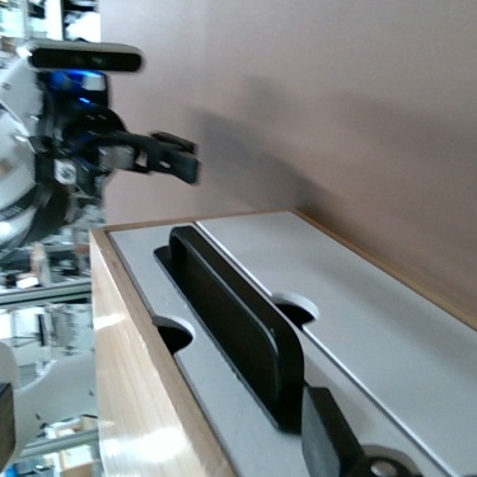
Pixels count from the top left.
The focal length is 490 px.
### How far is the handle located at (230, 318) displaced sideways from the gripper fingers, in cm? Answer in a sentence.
For the fingers to line up with the handle located at (230, 318), the hand should shift 3.2 cm to the right.

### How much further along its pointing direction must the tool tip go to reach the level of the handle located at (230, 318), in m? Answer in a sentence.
For the fingertips to be even with the handle located at (230, 318), the arm must advance 0.116 m.

